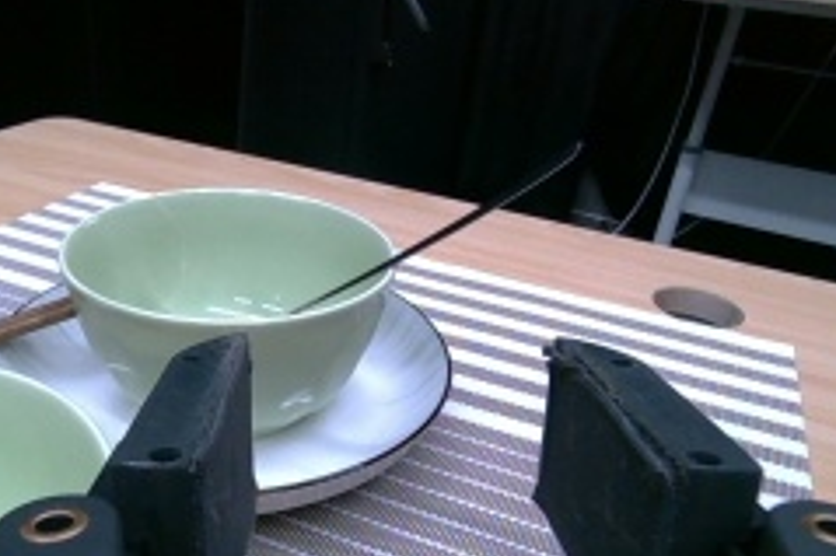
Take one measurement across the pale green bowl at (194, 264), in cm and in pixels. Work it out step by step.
Actual size ≈ 11.3 cm
Edge pixels: (60, 258), (368, 337)
Size in the image = sqrt((368 - 60)^2 + (337 - 258)^2) = 318 px
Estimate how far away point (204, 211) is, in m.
0.328
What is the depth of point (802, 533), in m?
0.067
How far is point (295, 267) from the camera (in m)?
0.330
